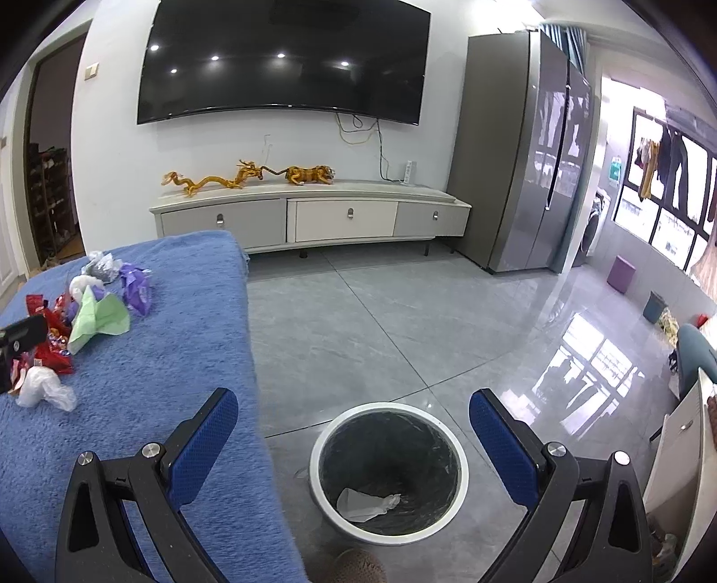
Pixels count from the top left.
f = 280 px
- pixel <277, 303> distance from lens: 111.4 cm
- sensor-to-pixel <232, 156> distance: 115.1 cm
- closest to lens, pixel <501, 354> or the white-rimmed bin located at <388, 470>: the white-rimmed bin located at <388, 470>
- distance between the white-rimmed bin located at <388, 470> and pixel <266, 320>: 71.0 cm
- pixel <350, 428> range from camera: 47.0 cm
